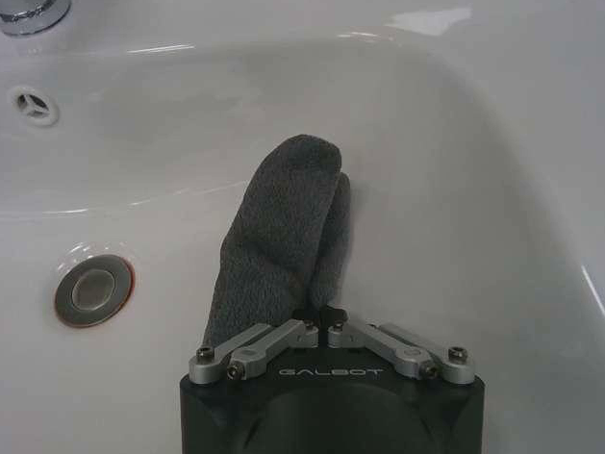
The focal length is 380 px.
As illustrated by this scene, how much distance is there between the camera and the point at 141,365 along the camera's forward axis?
0.245m

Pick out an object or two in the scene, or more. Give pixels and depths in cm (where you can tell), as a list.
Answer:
- drain (91,288): 27.3 cm
- dark grey towel (286,232)

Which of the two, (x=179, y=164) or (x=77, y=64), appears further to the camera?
(x=179, y=164)

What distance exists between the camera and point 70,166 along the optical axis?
27.0cm

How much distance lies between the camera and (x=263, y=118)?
0.816ft

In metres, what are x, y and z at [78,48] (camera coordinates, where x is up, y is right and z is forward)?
(0.111, -0.139, 0.229)

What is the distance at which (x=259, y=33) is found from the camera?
224 mm

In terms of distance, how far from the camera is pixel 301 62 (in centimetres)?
22.3

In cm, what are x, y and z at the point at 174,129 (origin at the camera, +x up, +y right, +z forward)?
(6.7, -8.7, 25.4)

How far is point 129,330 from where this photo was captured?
0.257m

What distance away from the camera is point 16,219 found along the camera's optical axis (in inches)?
11.34

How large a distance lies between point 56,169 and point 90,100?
2.65 inches

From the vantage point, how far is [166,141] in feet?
0.858

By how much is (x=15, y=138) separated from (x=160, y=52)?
121 mm

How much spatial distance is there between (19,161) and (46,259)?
0.075 m

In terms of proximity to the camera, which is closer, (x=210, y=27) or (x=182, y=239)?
(x=210, y=27)

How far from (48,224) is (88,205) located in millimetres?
35
